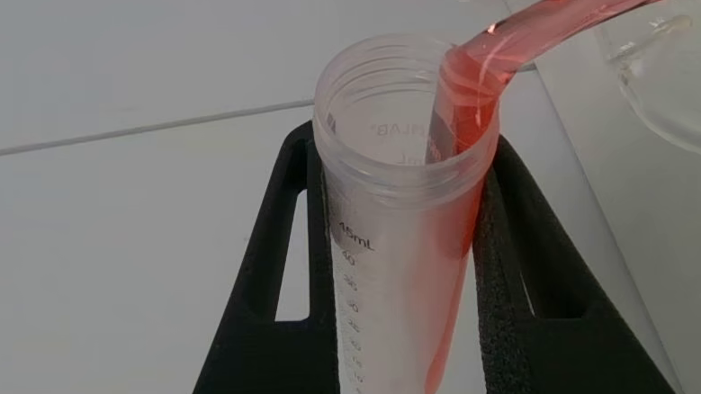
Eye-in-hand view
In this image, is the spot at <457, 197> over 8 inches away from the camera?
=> no
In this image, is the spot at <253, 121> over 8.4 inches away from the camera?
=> yes
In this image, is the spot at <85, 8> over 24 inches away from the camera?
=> no
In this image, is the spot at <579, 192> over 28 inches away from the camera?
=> no
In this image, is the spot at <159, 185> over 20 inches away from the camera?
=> no
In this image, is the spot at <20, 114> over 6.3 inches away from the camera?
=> yes
